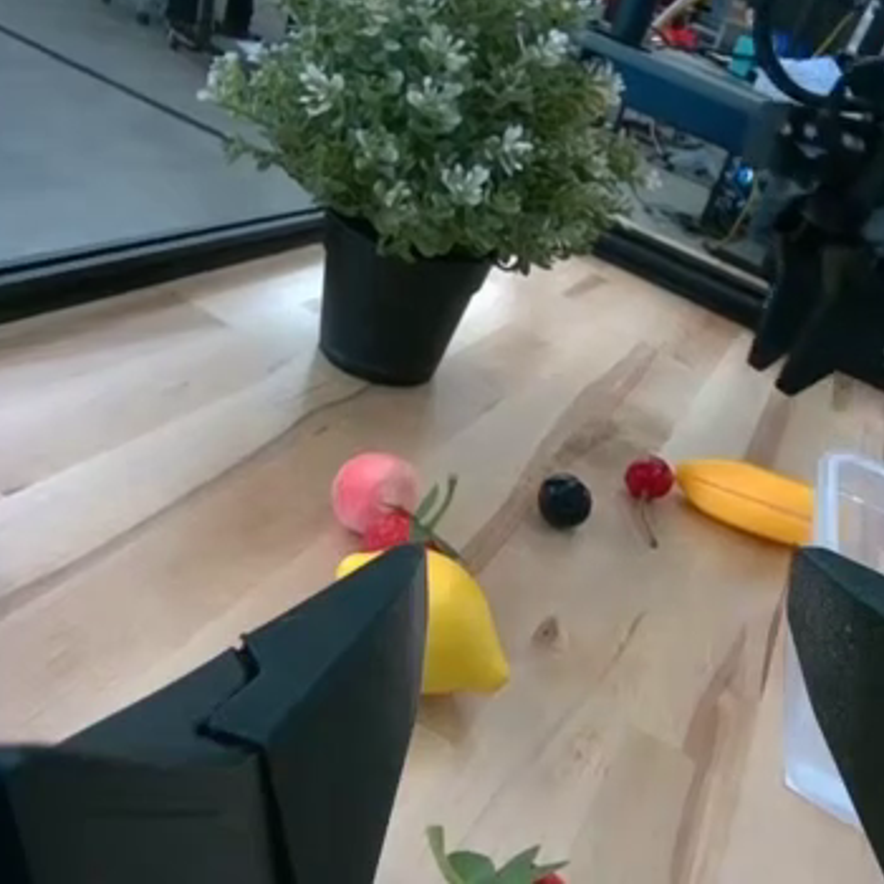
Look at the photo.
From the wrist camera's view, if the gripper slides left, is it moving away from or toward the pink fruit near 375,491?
Toward
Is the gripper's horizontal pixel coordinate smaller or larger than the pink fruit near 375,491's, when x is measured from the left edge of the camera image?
Larger
